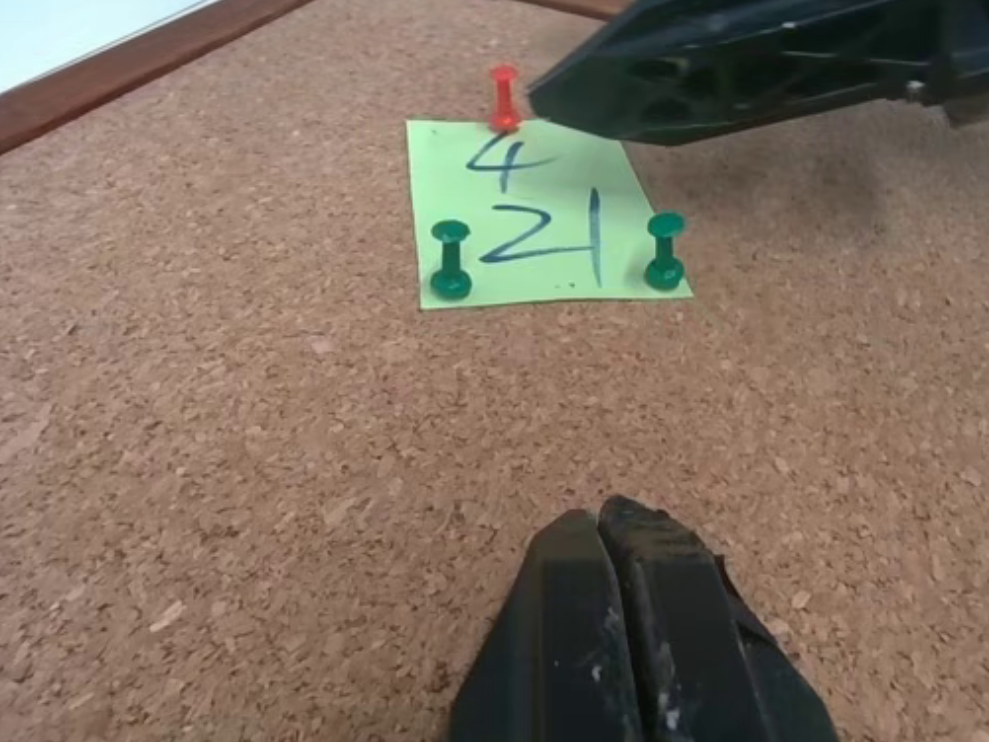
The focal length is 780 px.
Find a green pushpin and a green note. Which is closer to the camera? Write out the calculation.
Green pushpin: pixel (664, 273), depth ≈ 14.7 cm
Green note: pixel (549, 200), depth ≈ 16.7 cm
Depths: 14.7 < 16.7
Answer: green pushpin
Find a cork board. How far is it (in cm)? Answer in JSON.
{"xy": [229, 492], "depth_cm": 10.9}
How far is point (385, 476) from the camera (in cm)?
11.3
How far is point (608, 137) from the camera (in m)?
0.173
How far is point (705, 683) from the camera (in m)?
0.064
